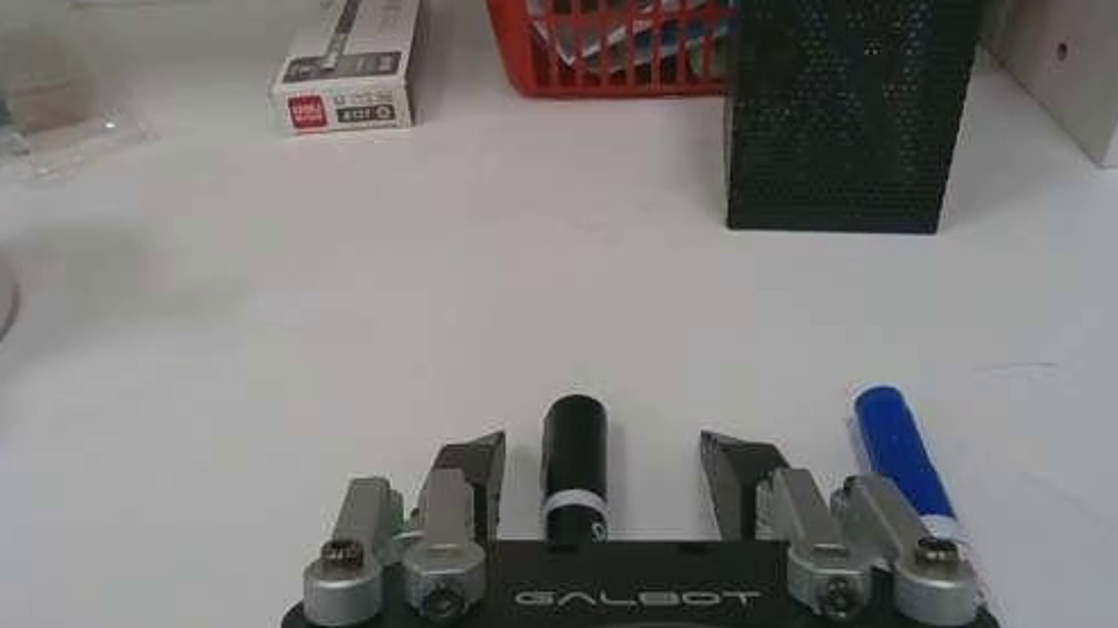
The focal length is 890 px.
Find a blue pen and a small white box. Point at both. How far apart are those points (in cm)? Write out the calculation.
Blue pen: at (892, 445), depth ≈ 21.0 cm
Small white box: at (352, 55), depth ≈ 39.9 cm
Difference in the image plane ≈ 22.0 cm
Depth difference = 39.9 - 21.0 = 18.9 cm
Distance = √(difference in the image plane² + depth difference²) = √(22.0² + 18.9²) = 29.0 cm
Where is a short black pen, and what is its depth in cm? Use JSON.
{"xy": [574, 454], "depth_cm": 20.9}
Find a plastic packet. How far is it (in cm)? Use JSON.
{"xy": [37, 91], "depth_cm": 40.9}
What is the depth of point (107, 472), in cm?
23.5
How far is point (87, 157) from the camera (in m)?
0.378
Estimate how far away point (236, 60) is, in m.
0.460
